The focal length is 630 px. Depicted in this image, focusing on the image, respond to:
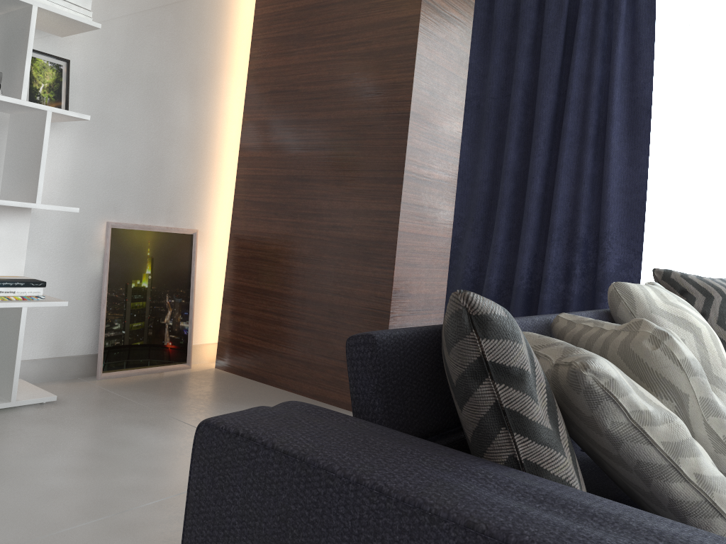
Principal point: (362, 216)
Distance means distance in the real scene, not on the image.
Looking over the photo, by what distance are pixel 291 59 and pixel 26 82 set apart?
1.24 m

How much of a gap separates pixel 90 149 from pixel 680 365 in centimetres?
248

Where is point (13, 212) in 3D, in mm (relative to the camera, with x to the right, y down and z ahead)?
(-1379, -13, 2469)

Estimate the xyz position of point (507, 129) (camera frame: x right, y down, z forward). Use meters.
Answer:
(0.94, -0.57, 4.08)

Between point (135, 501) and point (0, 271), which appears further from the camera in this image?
point (0, 271)

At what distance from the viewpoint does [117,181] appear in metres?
2.85

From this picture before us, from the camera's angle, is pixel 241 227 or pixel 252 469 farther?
pixel 241 227

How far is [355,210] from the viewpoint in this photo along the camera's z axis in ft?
9.04

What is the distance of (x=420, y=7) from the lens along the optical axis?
8.67ft

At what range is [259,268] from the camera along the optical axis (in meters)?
3.08

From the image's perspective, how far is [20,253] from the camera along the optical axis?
8.20 feet

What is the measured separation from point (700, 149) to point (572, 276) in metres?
1.01

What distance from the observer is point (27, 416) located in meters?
2.19

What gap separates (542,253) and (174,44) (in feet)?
8.17

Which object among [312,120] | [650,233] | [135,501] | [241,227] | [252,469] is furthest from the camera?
[650,233]

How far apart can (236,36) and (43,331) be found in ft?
5.73

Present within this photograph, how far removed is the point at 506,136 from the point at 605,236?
2.98 ft

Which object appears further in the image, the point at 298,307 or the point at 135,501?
the point at 298,307

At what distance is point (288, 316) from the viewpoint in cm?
294

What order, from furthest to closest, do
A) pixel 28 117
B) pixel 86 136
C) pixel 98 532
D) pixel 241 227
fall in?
pixel 241 227, pixel 86 136, pixel 28 117, pixel 98 532

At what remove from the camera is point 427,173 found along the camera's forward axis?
2.77 meters

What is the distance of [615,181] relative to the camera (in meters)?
3.67

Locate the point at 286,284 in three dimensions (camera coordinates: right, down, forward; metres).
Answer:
(-0.36, 0.32, 2.97)
